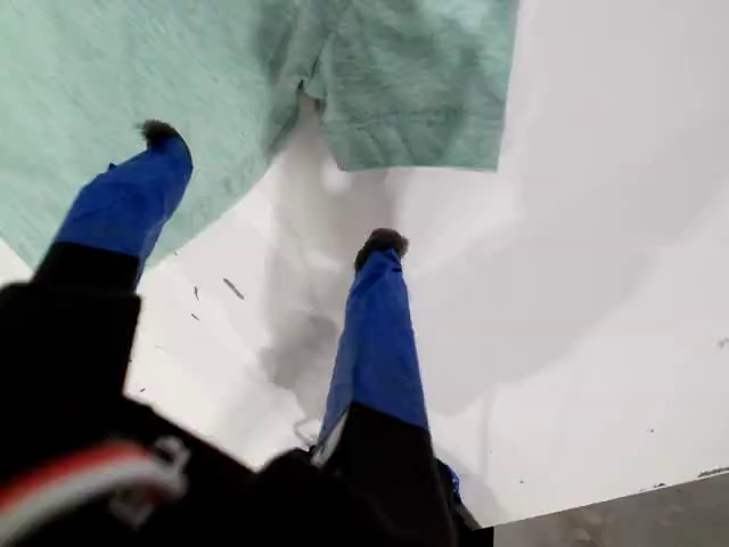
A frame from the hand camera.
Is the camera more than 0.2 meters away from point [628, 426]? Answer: Yes.
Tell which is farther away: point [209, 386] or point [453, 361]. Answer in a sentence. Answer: That's point [209, 386].
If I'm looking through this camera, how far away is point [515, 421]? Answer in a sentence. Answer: The depth is 0.316 meters.
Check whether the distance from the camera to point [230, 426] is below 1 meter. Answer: Yes.
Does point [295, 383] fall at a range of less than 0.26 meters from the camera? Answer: No.
